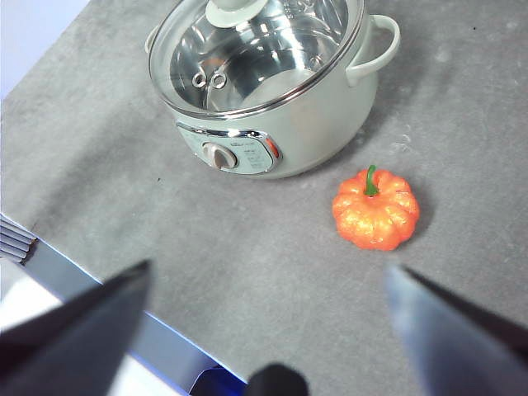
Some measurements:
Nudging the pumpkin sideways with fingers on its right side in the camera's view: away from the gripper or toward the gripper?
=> toward the gripper
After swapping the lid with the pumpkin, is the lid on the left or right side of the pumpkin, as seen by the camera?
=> right
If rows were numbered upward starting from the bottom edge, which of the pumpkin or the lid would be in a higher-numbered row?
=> the lid
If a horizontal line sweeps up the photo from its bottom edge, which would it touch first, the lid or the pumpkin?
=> the pumpkin
